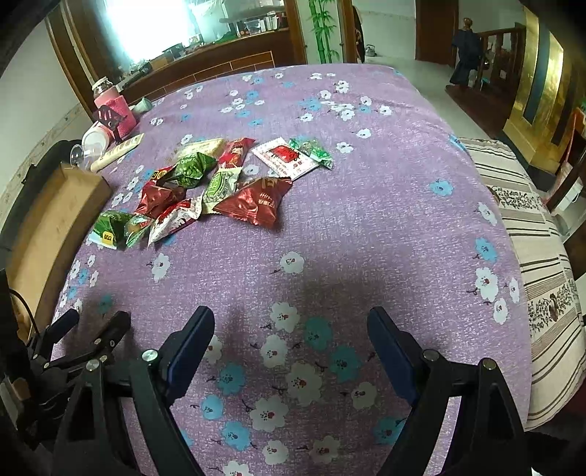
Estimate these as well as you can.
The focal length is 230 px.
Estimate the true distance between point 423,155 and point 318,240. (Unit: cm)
15.2 cm

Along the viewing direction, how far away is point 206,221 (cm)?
19.7 cm

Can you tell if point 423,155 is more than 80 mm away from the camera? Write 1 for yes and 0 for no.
1

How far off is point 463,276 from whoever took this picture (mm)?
123 mm

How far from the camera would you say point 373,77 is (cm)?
31.7 cm

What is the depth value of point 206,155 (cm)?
22.3 cm

